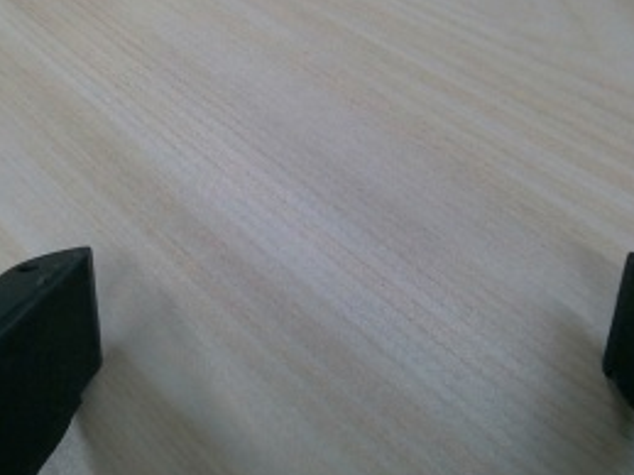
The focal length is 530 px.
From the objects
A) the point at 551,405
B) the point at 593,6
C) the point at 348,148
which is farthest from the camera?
the point at 593,6

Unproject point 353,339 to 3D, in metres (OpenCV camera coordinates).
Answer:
(0.007, 0.019, 0.102)

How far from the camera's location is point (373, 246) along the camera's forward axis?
110mm

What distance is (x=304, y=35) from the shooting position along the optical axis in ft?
0.439

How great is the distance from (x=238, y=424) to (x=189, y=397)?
1.0 cm

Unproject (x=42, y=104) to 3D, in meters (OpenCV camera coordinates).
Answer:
(-0.065, -0.032, 0.123)

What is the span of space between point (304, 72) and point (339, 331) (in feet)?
0.211

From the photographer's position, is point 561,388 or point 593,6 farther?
point 593,6

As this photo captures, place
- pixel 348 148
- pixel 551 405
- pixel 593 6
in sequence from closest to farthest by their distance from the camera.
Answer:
pixel 551 405, pixel 348 148, pixel 593 6

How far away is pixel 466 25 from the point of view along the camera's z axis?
13.6 centimetres

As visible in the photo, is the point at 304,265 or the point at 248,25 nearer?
the point at 304,265

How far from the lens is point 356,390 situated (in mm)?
98

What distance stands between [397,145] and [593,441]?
0.069m

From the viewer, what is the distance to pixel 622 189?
0.385ft

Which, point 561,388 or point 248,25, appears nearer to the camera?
point 561,388

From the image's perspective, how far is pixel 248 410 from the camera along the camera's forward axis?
9.6 centimetres

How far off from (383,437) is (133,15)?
11.7 centimetres

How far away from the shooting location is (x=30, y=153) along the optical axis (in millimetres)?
117

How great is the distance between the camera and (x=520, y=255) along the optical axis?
0.110 m

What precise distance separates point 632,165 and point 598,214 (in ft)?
0.053

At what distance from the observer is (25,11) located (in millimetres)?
135

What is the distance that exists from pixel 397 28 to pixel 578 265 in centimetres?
7.2

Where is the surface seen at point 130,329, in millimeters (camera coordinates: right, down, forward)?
(-36, 18, 101)
